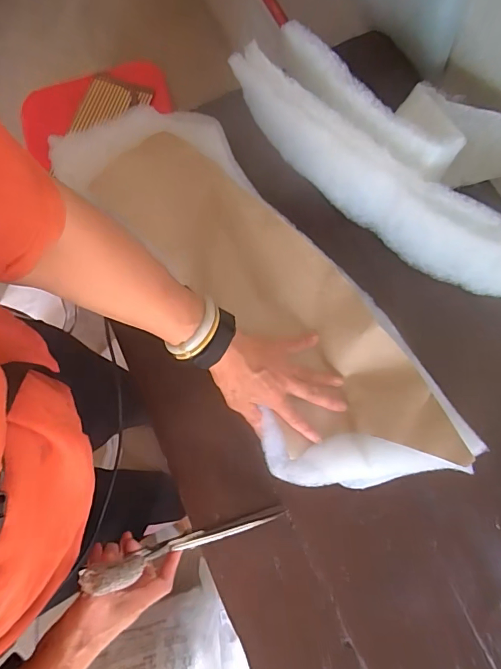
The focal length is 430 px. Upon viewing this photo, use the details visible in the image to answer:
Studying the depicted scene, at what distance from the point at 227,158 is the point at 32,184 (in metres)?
0.387

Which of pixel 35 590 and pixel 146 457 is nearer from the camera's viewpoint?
pixel 35 590

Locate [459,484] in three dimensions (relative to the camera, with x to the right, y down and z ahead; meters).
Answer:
(0.248, 0.178, 0.512)

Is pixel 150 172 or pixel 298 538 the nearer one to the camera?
pixel 298 538

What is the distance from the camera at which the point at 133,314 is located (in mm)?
384

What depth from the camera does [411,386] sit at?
498 mm

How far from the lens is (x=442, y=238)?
505 millimetres

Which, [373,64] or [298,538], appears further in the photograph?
[373,64]

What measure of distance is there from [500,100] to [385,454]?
49.2 cm

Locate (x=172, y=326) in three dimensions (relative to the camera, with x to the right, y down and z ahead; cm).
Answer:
(-7.2, -0.7, 40.4)

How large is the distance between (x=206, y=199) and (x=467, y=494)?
0.494 metres

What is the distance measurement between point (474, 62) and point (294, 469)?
58.9cm

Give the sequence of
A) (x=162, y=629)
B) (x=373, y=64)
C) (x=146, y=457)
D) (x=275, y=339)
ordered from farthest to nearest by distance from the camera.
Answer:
(x=146, y=457) → (x=162, y=629) → (x=373, y=64) → (x=275, y=339)

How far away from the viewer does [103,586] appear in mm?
386

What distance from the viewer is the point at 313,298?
1.853 ft

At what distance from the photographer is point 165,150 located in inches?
22.97

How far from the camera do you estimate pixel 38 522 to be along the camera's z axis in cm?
32.2

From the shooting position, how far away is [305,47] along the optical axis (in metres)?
0.561

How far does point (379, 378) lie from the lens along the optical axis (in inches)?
20.57

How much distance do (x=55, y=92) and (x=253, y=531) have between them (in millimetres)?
921

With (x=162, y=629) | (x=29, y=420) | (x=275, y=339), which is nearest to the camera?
(x=29, y=420)

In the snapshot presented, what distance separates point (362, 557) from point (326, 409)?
0.171 m

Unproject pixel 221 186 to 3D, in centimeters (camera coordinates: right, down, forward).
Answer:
(-3.9, -19.9, 58.3)
